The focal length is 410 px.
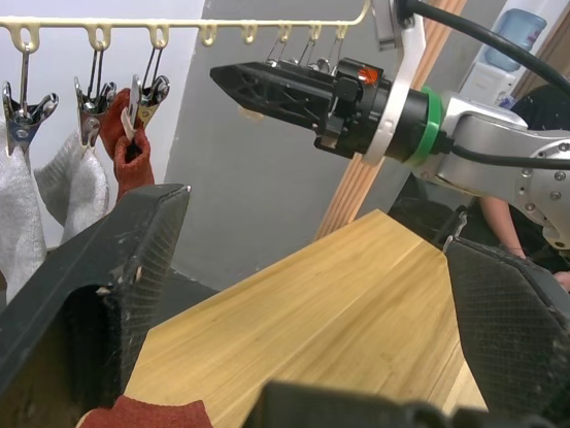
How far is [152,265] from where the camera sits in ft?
0.243

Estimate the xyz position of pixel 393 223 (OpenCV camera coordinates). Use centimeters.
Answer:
(18.5, 1.6, 69.7)

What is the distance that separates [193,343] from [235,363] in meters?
0.045

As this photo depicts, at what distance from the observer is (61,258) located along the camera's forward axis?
0.066m

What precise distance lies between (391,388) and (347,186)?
0.331 meters

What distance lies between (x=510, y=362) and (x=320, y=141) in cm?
19.8

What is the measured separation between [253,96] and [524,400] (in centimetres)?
21.4

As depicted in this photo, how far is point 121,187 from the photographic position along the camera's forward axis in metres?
0.241

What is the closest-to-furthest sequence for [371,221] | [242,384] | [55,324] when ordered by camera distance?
[55,324]
[242,384]
[371,221]

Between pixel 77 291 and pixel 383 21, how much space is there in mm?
227

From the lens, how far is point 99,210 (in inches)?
9.34

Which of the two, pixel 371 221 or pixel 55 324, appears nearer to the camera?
pixel 55 324

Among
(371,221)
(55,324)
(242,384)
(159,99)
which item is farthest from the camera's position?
(371,221)

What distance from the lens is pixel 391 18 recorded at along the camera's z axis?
227mm

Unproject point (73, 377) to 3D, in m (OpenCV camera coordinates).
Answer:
(-0.033, 0.026, 0.064)

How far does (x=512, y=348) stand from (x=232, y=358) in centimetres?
33.8

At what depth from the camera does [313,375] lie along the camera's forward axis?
0.380m

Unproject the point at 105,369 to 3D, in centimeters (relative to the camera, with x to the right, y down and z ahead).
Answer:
(-3.0, 2.6, 6.8)

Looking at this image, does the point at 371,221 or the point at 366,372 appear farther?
the point at 371,221

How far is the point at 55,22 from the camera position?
0.164 metres

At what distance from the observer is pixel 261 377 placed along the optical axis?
368mm

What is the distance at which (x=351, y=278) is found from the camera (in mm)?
523

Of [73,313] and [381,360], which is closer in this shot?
[73,313]
